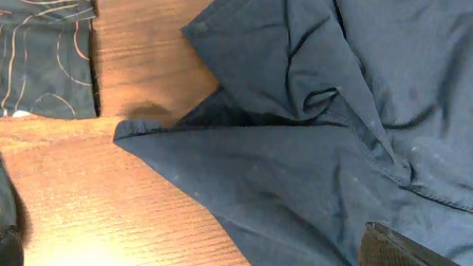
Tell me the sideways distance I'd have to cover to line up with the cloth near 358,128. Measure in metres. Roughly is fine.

0.16 to the right

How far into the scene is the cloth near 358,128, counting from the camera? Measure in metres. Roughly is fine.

0.32

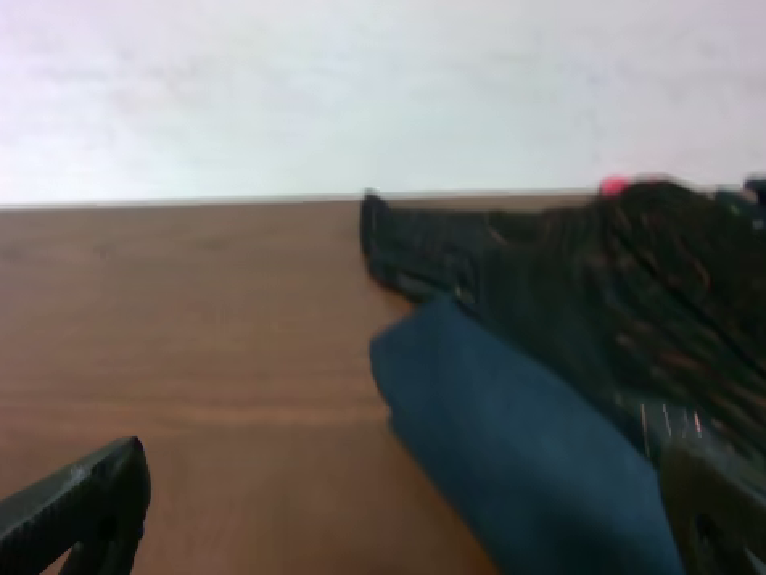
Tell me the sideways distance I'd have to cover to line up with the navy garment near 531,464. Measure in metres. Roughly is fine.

0.06 to the right

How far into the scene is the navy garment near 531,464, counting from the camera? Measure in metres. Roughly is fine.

0.25

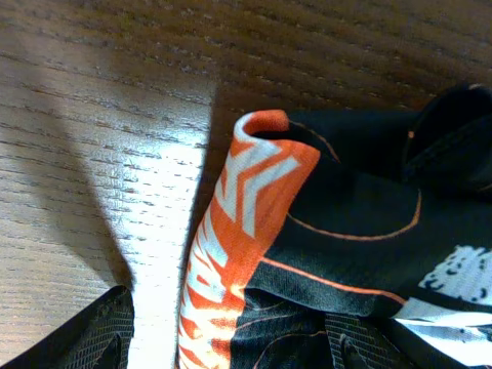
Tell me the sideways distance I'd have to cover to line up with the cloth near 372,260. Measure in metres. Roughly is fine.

0.03 to the right

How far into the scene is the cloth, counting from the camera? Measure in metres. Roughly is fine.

0.06

